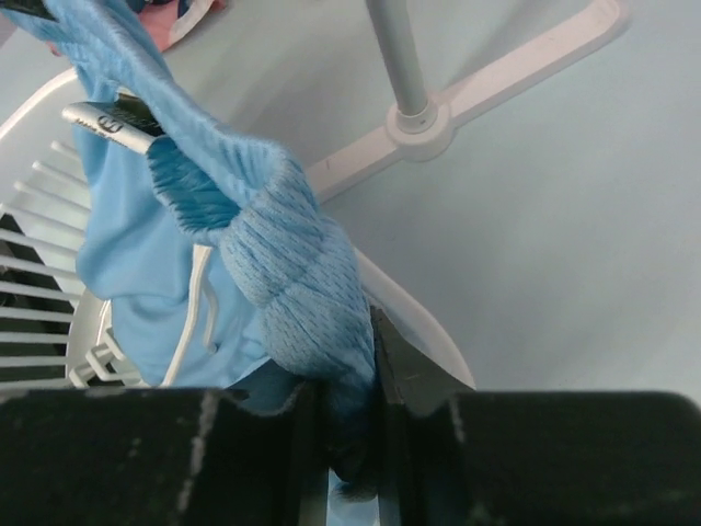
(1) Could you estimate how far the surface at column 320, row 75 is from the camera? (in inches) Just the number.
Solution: 17.3
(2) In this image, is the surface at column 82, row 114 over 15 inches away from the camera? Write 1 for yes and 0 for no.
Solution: 0
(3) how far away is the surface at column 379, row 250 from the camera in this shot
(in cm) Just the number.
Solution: 37.9
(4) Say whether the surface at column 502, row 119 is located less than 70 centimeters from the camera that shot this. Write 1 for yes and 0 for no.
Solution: 1
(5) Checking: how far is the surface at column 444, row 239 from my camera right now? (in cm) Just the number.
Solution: 36.6
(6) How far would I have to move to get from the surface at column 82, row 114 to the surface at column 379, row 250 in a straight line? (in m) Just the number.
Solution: 0.251
